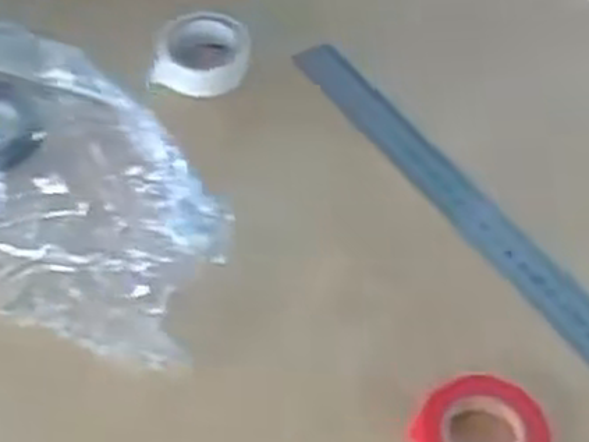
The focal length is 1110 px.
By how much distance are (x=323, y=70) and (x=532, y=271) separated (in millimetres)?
182

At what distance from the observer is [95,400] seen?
1.659ft

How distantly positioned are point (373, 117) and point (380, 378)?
0.16 meters

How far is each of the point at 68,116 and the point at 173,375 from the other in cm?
13.7

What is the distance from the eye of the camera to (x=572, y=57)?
630 mm

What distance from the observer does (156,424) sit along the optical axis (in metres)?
0.50

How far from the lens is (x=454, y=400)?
0.50 m

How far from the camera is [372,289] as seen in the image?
1.822 ft

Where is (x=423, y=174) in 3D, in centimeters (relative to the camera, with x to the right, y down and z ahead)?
(6.9, -2.5, 59.3)

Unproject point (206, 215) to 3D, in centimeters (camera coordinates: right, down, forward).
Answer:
(-3.7, -0.2, 46.7)

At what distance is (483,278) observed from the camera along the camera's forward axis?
563 millimetres

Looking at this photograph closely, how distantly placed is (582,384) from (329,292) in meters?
0.13

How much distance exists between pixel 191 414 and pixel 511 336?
0.512 feet

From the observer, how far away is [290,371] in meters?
0.53

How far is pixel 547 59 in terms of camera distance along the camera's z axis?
0.62 metres

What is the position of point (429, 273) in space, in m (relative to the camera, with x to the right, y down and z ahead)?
(0.069, 0.027, 0.567)

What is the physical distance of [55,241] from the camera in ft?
1.77

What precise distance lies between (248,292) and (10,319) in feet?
0.37
